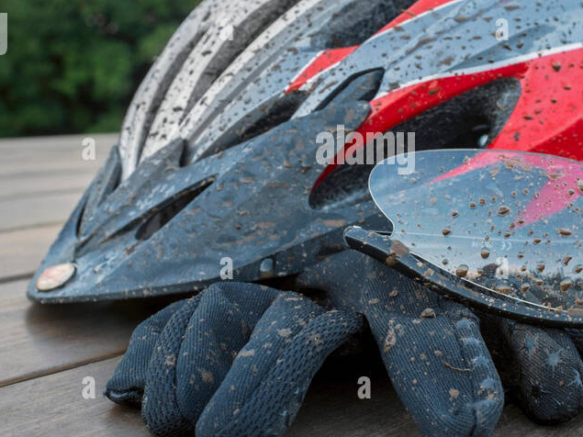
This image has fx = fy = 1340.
farthest of the glove finger located at [421, 351] and the helmet vent located at [428, 135]: the helmet vent
distance from the helmet vent located at [428, 135] to the point at [518, 8]: 2.5 inches
the bicycle helmet located at [400, 74] z-depth: 20.4 inches
depth to the point at [294, 63]: 21.1 inches
